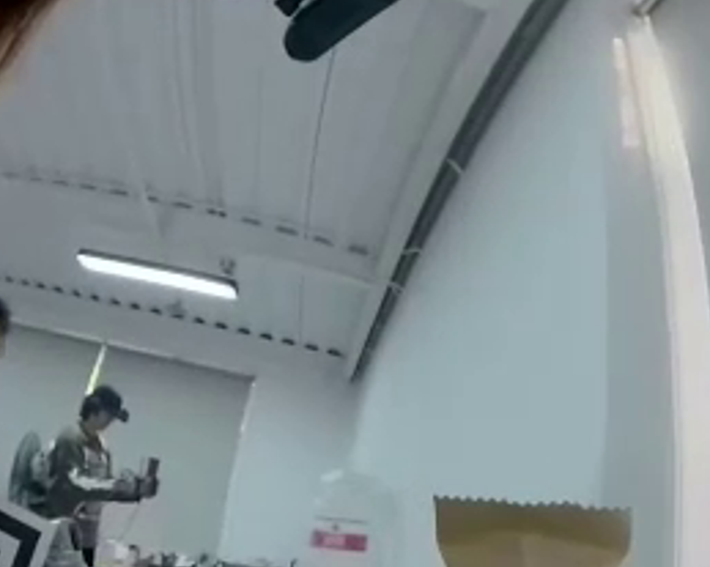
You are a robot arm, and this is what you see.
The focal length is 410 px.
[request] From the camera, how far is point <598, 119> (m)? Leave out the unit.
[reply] 0.71
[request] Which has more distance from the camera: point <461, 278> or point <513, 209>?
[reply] point <461, 278>
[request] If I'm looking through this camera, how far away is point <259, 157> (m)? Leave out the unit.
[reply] 2.63
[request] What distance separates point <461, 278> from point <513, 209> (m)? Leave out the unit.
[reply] 0.38
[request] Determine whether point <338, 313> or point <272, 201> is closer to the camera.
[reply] point <272, 201>
